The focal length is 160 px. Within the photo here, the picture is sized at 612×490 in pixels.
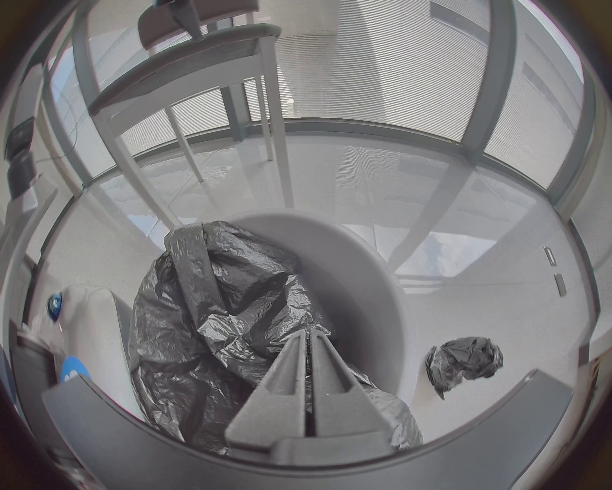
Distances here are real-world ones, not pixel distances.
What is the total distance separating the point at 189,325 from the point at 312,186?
0.54m

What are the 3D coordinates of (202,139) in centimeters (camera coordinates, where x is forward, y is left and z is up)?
(92.0, 71.4, 74.2)

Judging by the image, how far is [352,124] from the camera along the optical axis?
78.6 cm

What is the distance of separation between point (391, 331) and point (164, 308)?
0.18 metres

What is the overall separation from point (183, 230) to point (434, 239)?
569 millimetres

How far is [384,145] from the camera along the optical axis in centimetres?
74.8

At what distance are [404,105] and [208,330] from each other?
1.24 m

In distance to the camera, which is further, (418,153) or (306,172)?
(418,153)

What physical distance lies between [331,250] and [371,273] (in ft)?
0.14

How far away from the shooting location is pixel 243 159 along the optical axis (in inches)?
28.35

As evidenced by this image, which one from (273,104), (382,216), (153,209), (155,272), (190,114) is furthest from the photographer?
(190,114)

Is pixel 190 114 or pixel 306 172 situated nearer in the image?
pixel 306 172

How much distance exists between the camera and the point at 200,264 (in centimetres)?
13.4

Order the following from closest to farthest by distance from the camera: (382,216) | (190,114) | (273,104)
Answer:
1. (273,104)
2. (382,216)
3. (190,114)

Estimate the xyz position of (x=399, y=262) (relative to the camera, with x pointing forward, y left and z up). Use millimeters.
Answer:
(382, -238, -43)

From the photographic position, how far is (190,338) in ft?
0.37

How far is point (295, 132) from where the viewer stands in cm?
86.7

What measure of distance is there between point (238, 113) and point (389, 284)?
1117mm

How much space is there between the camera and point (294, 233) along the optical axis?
0.533 ft

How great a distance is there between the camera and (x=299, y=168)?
63.5cm

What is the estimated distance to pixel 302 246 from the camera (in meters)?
0.17

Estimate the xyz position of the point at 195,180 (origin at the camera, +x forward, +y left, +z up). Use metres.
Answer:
(0.655, 0.508, 0.303)

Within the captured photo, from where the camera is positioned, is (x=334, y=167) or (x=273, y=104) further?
(x=334, y=167)
